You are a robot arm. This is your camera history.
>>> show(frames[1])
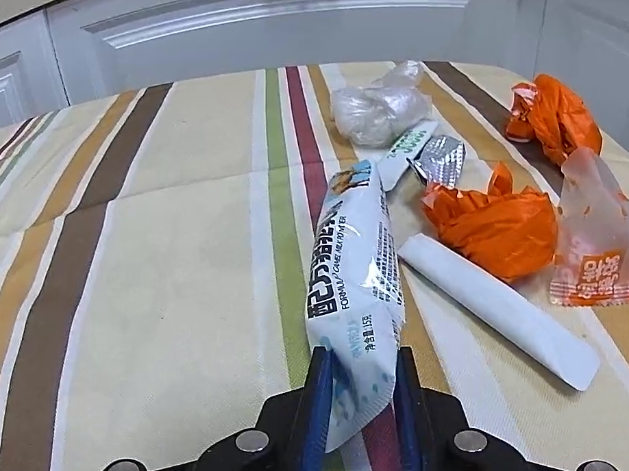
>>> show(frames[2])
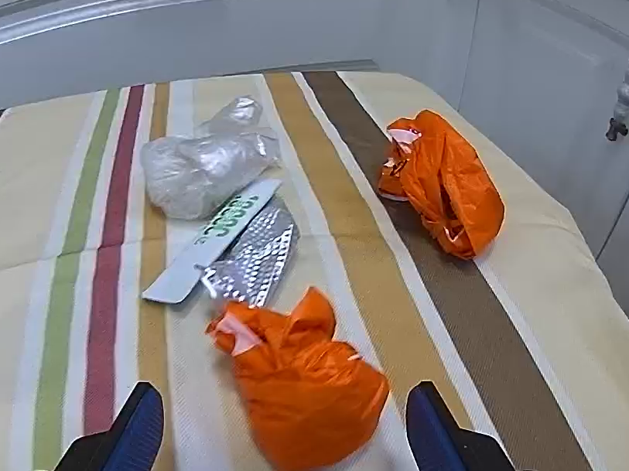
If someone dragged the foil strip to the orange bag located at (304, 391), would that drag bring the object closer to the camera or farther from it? closer
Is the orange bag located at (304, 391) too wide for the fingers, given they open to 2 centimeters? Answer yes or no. yes
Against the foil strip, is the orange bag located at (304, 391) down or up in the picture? down
